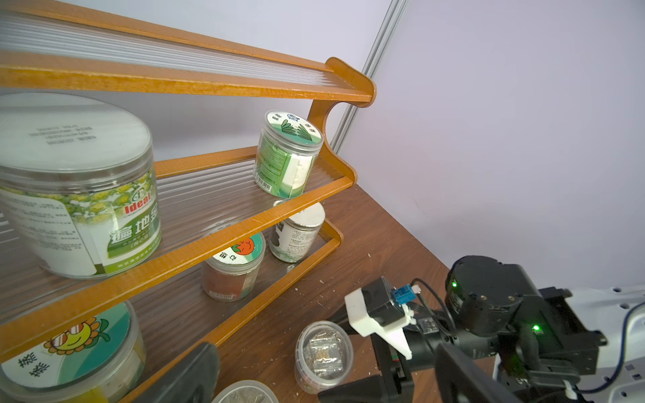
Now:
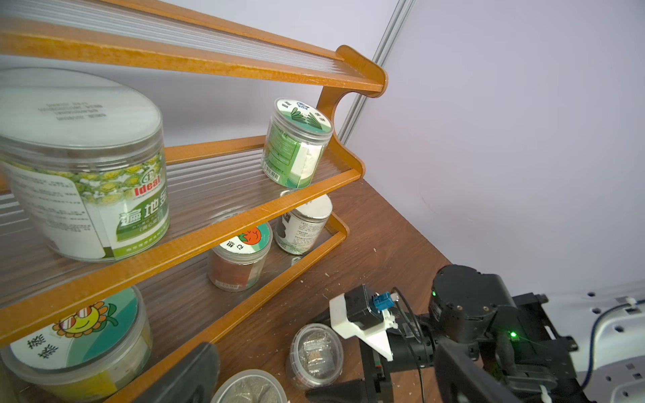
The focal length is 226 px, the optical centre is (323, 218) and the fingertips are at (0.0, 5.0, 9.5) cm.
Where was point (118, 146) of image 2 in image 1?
[108, 167]
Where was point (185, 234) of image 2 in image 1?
[177, 248]
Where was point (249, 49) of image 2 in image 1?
[237, 66]
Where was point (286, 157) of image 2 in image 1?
[277, 168]
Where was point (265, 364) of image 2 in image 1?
[260, 374]
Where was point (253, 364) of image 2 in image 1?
[247, 374]
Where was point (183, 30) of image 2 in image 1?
[172, 50]
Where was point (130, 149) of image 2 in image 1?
[120, 169]
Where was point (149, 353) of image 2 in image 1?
[142, 366]
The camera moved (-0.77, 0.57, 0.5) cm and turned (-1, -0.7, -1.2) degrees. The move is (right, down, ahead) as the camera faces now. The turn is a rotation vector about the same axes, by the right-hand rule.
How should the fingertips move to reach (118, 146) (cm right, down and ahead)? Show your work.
Same point in image 1: (108, 167)
Lens distortion: small, but non-square pixels can throw off triangulation
Depth ≈ 13.4 cm
Right of the camera ≈ -12.1 cm
Down from the camera ≈ -4.0 cm
From the fingertips = (right, down, depth) − fingertips = (-12.1, -4.0, 13.4) − (0.0, 5.0, 9.5) = (-12.1, -9.0, 3.9) cm
Would closing now pinch that exact spot? no
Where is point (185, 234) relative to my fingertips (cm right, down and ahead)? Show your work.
Same point in image 1: (177, 248)
Lens distortion: small
Without the rotation = (177, 248) rotated by (1, 0.7, 1.2) degrees = (181, 241)
Disparity in y = 241 − 234 = 7 px, too small to triangulate
Depth ≈ 22.1 cm
Right of the camera = (x − centre x) × depth / focal length = (185 − 323) × 22.1 / 226 = -13.5 cm
Down from the camera = (y − centre y) × depth / focal length = (234 − 218) × 22.1 / 226 = 1.6 cm
From the fingertips = (right, down, depth) − fingertips = (-13.5, 1.6, 22.1) − (0.0, 5.0, 9.5) = (-13.5, -3.4, 12.6) cm
Would closing now pinch that exact spot? no
